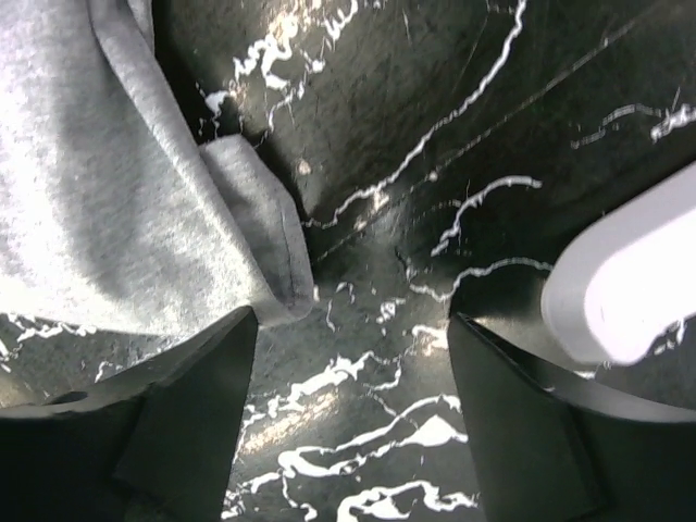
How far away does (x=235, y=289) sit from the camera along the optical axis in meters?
0.148

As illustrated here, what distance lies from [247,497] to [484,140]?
0.733 ft

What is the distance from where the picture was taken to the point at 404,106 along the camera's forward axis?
0.420 ft

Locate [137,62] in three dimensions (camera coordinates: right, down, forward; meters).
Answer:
(-0.064, -0.061, 0.126)

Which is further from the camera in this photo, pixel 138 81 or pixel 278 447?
pixel 278 447

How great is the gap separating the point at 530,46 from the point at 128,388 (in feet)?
0.415

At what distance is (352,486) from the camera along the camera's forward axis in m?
0.210

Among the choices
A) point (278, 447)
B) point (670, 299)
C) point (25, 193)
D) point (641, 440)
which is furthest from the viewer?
point (278, 447)

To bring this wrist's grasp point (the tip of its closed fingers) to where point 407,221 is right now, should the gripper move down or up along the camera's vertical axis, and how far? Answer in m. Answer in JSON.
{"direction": "up", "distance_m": 0.034}

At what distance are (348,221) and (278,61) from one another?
0.055m

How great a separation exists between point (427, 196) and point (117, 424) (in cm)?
10.6

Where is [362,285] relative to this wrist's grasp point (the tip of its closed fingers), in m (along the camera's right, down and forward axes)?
(0.006, -0.012, 0.009)

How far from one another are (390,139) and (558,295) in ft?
0.221

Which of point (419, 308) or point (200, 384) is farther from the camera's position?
point (419, 308)

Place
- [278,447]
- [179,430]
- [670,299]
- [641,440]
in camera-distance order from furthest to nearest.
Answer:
1. [278,447]
2. [670,299]
3. [179,430]
4. [641,440]

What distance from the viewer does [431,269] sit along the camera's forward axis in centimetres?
14.9

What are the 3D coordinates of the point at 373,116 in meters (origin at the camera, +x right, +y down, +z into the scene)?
(0.007, -0.046, 0.132)

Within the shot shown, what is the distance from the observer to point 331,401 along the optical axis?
0.189m

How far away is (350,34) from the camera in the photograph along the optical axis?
0.403ft

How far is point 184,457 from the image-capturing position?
3.43 inches

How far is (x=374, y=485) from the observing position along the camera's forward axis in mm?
206

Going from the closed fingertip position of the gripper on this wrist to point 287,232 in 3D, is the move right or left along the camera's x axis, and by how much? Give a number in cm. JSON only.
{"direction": "left", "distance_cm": 2.0}

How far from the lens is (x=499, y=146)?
126 mm

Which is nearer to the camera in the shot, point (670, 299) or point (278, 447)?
point (670, 299)

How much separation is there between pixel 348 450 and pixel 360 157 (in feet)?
0.448

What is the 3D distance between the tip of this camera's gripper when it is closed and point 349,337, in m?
0.024

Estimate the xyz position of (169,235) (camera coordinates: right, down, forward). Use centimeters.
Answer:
(-6.3, -1.0, 14.6)
